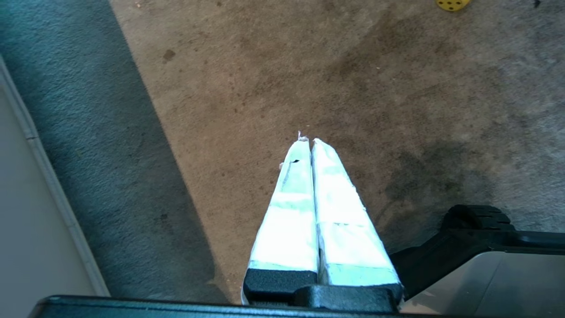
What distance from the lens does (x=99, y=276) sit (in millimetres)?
472

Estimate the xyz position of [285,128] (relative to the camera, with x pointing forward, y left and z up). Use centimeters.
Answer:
(56.9, -0.5, 6.9)

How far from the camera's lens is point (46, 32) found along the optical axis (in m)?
0.562

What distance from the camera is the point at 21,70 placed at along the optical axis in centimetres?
57.3

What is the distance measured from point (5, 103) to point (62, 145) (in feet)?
0.651

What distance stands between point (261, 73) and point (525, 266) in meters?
0.499

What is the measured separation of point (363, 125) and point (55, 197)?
1.756 feet

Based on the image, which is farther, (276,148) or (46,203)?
(276,148)

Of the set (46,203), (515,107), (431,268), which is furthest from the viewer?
(515,107)

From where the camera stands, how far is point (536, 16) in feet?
1.729

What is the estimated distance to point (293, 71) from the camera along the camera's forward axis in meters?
0.554

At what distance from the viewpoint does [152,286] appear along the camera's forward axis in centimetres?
61.8

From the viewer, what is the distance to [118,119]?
578mm

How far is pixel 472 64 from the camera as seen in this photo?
54.1 cm

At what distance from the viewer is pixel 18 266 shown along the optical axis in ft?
1.091

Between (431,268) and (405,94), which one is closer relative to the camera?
(431,268)

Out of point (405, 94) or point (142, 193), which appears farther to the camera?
point (142, 193)

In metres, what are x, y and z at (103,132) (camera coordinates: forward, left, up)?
(0.582, 0.368, 0.063)

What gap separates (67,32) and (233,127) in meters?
0.379

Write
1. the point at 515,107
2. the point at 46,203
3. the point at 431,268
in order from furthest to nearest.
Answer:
the point at 515,107
the point at 46,203
the point at 431,268

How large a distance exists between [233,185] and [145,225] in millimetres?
208

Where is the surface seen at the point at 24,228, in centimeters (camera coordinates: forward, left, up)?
(35.7, 32.6, -8.1)

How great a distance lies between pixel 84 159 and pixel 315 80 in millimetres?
502
